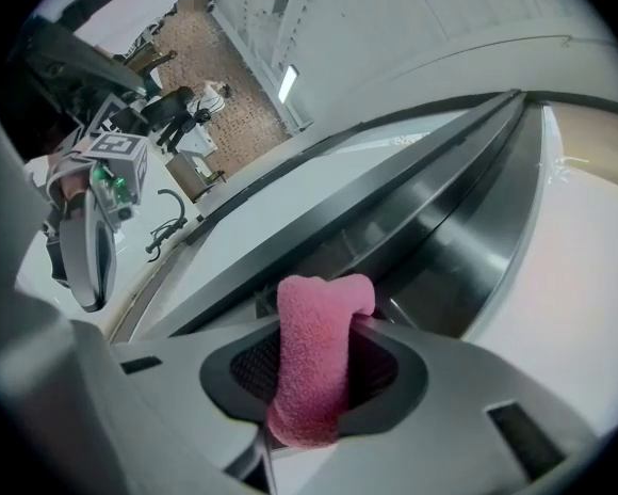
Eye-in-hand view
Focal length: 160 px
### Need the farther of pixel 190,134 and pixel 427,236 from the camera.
pixel 190,134

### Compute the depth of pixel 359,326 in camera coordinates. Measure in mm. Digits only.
84

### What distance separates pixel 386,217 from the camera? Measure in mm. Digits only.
129

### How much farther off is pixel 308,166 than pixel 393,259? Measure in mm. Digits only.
1030

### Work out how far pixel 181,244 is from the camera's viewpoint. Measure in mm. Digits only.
1477

